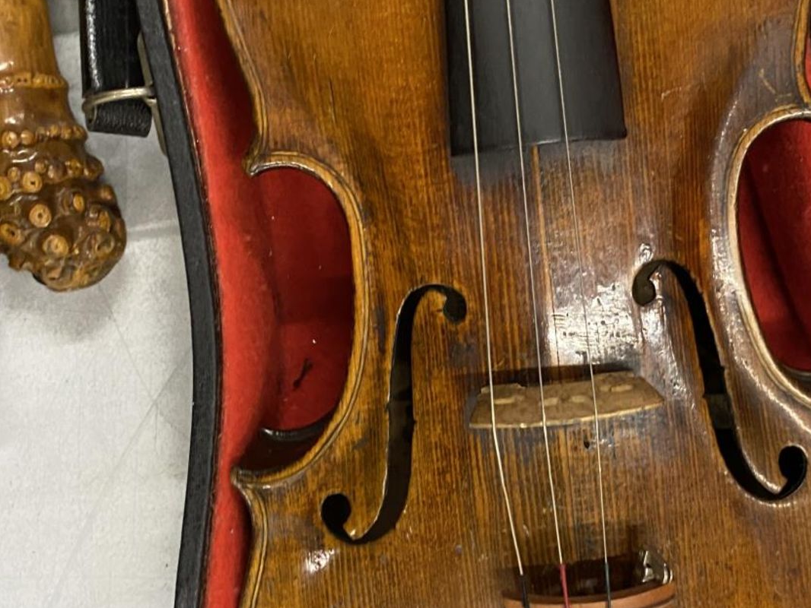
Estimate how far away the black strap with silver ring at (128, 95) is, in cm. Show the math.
Edges: (137, 36), (165, 154)
Physical size: about 3.9 cm
Size in the image = sqrt((165 - 137)^2 + (154 - 36)^2) = 121 px
Focal length: about 1000 px
Distance = focal length * physical size / size in the image = 1000 * 3.9 / 121 = 32.2 cm
